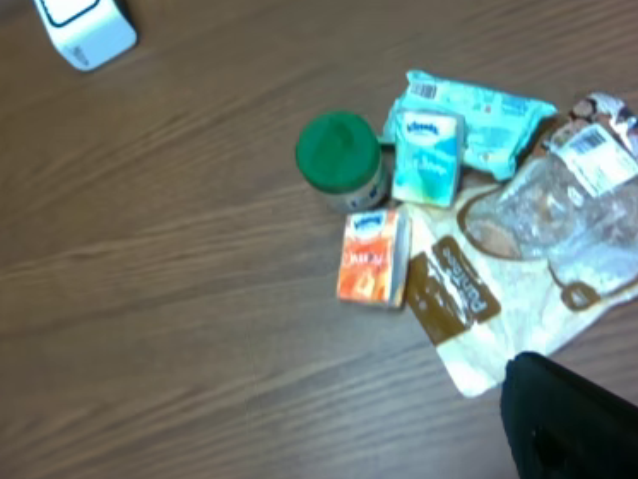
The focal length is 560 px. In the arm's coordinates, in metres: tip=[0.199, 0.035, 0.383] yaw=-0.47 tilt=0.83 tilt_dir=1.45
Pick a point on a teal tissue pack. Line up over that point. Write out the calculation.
Teal tissue pack: at (428, 130)
Spot straight below the gripper: (413, 372)
Offset right in the image: about 0.032 m
Offset up in the image: about 0.181 m
Image right, in the arm's axes = (cos(yaw), sin(yaw)) = (cos(-0.47), sin(-0.47)) = (0.892, -0.453)
Image up, in the arm's axes = (-sin(yaw), cos(yaw)) = (0.453, 0.892)
Move = offset right * image right + offset up * image up = 0.032 * (0.892, -0.453) + 0.181 * (0.453, 0.892) = (0.111, 0.147) m
Target = tip + move = (0.199, 0.035) + (0.111, 0.147) = (0.310, 0.182) m
Length of the move = sqrt(0.111^2 + 0.147^2) = 0.184 m
Lined up to begin with (within 0.02 m)? 0.184 >= 0.02, so no
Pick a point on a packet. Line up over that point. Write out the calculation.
Packet: at (549, 245)
Spot straight below the gripper: (413, 372)
Offset right in the image: about 0.109 m
Offset up in the image: about 0.091 m
Image right, in the arm's axes = (cos(yaw), sin(yaw)) = (cos(-0.47), sin(-0.47)) = (0.892, -0.453)
Image up, in the arm's axes = (-sin(yaw), cos(yaw)) = (0.453, 0.892)
Move = offset right * image right + offset up * image up = 0.109 * (0.892, -0.453) + 0.091 * (0.453, 0.892) = (0.138, 0.032) m
Target = tip + move = (0.199, 0.035) + (0.138, 0.032) = (0.337, 0.067) m
Length of the move = sqrt(0.138^2 + 0.032^2) = 0.142 m
Lined up to begin with (within 0.02 m)? 0.142 >= 0.02, so no
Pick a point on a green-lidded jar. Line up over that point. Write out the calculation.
Green-lidded jar: at (337, 151)
Spot straight below the gripper: (413, 372)
Offset right in the image: about -0.037 m
Offset up in the image: about 0.165 m
Image right, in the arm's axes = (cos(yaw), sin(yaw)) = (cos(-0.47), sin(-0.47)) = (0.892, -0.453)
Image up, in the arm's axes = (-sin(yaw), cos(yaw)) = (0.453, 0.892)
Move = offset right * image right + offset up * image up = -0.037 * (0.892, -0.453) + 0.165 * (0.453, 0.892) = (0.042, 0.164) m
Target = tip + move = (0.199, 0.035) + (0.042, 0.164) = (0.241, 0.199) m
Length of the move = sqrt(0.042^2 + 0.164^2) = 0.169 m
Lined up to begin with (within 0.02 m)? 0.169 >= 0.02, so no
